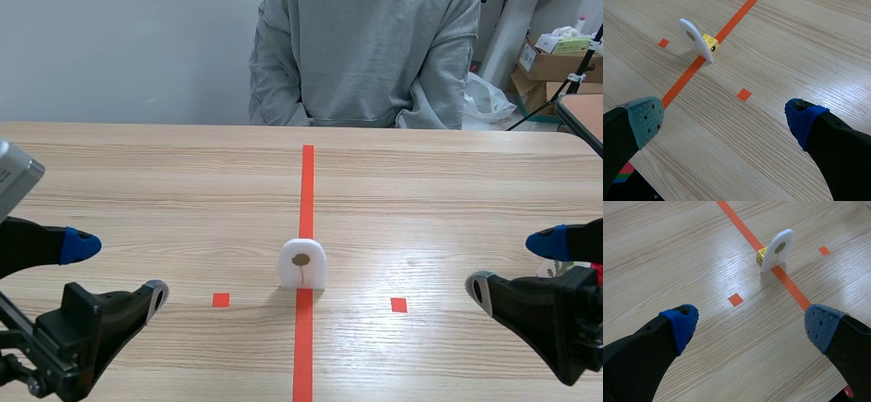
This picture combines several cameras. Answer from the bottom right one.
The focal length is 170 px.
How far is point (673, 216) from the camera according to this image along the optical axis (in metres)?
0.35

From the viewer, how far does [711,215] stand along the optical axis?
0.36 meters

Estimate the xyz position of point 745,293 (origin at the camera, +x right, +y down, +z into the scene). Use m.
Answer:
(0.013, -0.020, 0.299)

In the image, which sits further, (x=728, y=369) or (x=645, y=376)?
(x=728, y=369)

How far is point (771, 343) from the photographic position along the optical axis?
27.0 centimetres

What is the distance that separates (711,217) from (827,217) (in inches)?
10.35

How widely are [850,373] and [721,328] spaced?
0.21 m

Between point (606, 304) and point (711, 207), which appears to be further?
point (711, 207)

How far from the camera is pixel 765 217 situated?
36.3 cm

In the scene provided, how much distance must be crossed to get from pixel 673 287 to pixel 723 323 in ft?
0.37

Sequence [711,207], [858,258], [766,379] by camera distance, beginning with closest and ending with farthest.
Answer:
[766,379] → [858,258] → [711,207]

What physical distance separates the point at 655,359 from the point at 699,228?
0.33 meters

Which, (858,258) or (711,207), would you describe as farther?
(711,207)

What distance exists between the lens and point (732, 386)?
24.7 centimetres

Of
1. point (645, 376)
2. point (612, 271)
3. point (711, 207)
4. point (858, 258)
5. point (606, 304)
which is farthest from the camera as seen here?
point (711, 207)

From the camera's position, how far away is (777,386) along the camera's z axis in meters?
0.25

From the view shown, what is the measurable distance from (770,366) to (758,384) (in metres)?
0.03

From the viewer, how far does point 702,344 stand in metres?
0.27

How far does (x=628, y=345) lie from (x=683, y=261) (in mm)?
278

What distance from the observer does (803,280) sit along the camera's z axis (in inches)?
12.32

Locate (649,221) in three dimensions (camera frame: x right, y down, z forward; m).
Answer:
(-0.190, -0.176, 0.347)

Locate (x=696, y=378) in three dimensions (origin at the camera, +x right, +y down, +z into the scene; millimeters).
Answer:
(-63, 112, 249)

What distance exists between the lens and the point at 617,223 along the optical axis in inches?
13.52
